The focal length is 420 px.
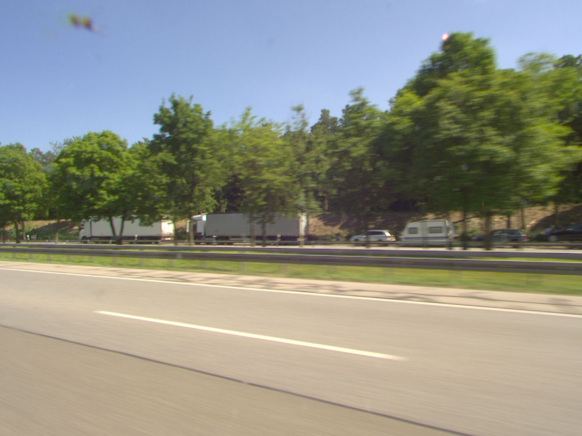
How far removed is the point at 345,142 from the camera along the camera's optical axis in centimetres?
2524

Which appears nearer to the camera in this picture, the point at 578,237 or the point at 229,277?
the point at 229,277

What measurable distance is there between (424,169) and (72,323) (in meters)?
17.6

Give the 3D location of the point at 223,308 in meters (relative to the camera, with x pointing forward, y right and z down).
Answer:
(8.34, -1.34, 1.74)

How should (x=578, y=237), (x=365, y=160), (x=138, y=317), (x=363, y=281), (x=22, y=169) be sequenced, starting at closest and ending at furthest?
(x=138, y=317), (x=363, y=281), (x=365, y=160), (x=578, y=237), (x=22, y=169)

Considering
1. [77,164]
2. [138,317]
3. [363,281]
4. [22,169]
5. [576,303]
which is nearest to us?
[138,317]

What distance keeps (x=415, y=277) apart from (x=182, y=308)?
8.95 metres

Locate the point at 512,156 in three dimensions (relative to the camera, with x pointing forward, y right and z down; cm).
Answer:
(1756, 947, -254)

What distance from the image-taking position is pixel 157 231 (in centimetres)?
5818

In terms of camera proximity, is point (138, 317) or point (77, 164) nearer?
point (138, 317)

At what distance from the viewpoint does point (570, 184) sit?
139 feet

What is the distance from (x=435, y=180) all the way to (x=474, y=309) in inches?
691

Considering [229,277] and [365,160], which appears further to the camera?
[365,160]

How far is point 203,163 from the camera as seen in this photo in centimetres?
3292

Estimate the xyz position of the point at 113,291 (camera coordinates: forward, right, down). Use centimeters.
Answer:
(1085, -453, 181)

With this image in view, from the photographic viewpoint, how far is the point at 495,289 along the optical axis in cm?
1048

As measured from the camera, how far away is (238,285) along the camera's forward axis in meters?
11.9

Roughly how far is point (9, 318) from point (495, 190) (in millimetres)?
19603

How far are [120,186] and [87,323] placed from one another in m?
32.3

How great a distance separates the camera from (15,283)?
12683 millimetres

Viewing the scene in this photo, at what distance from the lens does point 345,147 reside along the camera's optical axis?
24916 millimetres

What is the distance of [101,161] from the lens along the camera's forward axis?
36.9m

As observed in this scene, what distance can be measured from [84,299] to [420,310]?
735cm
